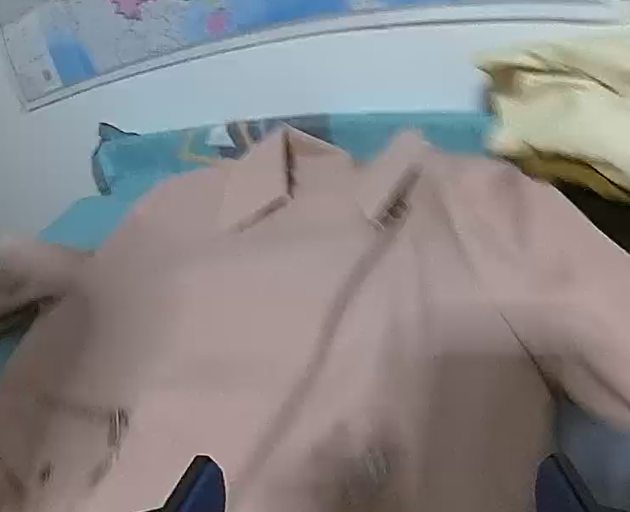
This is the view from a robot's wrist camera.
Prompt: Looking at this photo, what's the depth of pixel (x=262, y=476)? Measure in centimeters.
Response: 25.7 centimeters

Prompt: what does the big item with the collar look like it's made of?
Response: some kind of fabric

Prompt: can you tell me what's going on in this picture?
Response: a blurry view of a pinkish-beige jacket or shirt spread out over a teal surface, with a yellowish cloth on the right, a map-like poster on the wall behind, and two dark gripper tips at the bottom.

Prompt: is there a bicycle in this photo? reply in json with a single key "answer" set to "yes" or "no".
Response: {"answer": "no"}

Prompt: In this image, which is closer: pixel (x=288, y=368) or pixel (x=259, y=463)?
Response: pixel (x=259, y=463)

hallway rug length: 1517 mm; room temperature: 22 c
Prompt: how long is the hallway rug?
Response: 1517 mm

